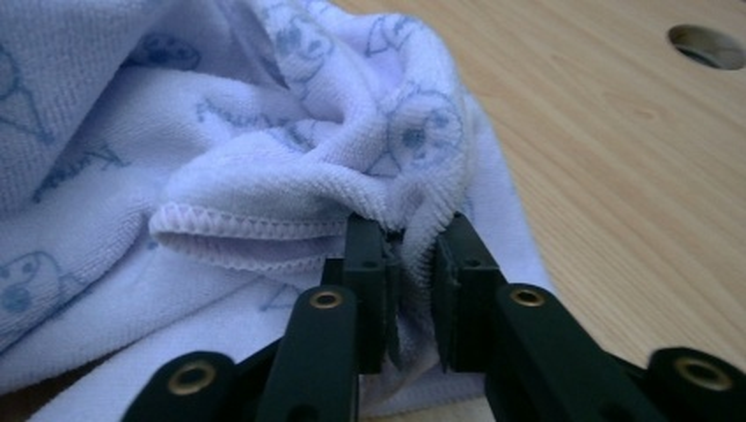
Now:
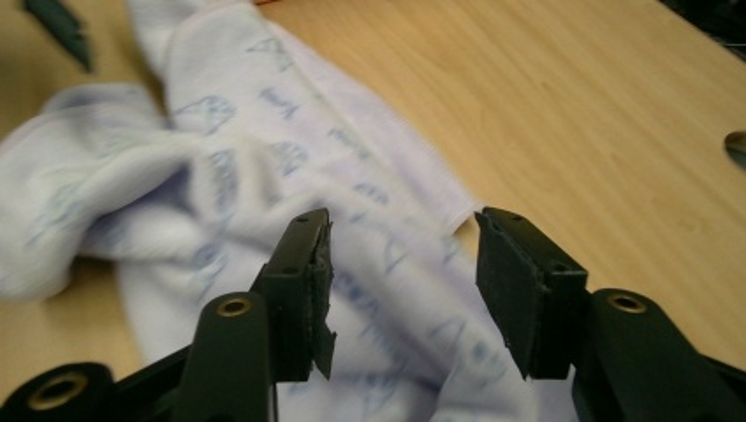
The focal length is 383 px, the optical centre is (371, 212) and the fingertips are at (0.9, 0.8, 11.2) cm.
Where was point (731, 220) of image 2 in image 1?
[690, 105]
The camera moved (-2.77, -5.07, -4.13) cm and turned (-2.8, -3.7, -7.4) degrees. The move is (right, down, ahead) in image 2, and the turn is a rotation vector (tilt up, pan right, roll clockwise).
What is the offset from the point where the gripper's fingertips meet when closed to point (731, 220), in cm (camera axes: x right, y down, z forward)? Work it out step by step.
Match in image 1: (690, 105)
Lens distortion: small
With the camera's turn undone = (690, 105) rotated by (2.8, 3.7, 7.4) degrees = (752, 124)
Parallax in y = 124 - 220 = -96 px
Pixels from centre = 124 - 212 = -88 px
Depth = (focal length * move down - pixels from centre * move ahead) / parallax = (383 * (-5.07) - (-88) * (-4.13)) / (-96) = (-1941.81 - 363.44) / (-96) = -2305.25 / (-96) = 24.0 cm
Right of the camera ≈ 22.8 cm
Down from the camera ≈ 0.5 cm
Offset = (right, down, depth) - fingertips = (22.8, 0.5, 24.0) - (0.9, 0.8, 11.2) = (21.9, -0.3, 12.8) cm
If I closed now, would that point be between the fingertips? no
